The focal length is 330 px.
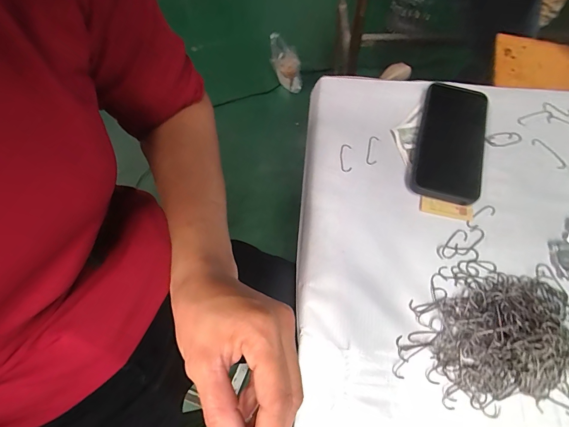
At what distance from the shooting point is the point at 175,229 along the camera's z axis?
0.804ft

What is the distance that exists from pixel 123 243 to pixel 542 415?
0.43 m

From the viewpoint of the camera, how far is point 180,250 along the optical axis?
0.763ft

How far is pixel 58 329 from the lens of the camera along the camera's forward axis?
0.28 meters

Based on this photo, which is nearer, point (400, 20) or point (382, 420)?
point (382, 420)

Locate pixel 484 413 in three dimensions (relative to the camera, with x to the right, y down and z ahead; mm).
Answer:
(187, 187, 286)

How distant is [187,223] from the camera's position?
0.25m

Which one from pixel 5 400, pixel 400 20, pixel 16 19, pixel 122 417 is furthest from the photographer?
pixel 400 20

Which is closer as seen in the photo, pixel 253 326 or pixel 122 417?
pixel 253 326

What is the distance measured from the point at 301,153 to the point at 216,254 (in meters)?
1.18

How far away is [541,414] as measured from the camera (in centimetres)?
28.6

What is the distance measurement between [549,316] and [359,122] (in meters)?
0.30

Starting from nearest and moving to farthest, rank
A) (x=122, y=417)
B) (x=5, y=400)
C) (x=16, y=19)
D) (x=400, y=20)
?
(x=16, y=19) < (x=5, y=400) < (x=122, y=417) < (x=400, y=20)

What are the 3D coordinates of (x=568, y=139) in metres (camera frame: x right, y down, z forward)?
(0.380, -0.099, 0.415)

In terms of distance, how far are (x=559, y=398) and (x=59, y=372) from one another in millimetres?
455

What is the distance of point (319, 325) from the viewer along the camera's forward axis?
328mm

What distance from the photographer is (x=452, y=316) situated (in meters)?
0.32

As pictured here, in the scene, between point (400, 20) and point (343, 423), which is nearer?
point (343, 423)

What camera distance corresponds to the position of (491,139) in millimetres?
417

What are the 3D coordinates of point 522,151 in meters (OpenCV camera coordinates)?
(0.313, -0.081, 0.413)

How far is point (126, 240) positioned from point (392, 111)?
1.176 ft

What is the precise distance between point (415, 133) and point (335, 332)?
270mm

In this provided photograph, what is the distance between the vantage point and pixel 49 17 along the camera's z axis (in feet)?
0.53
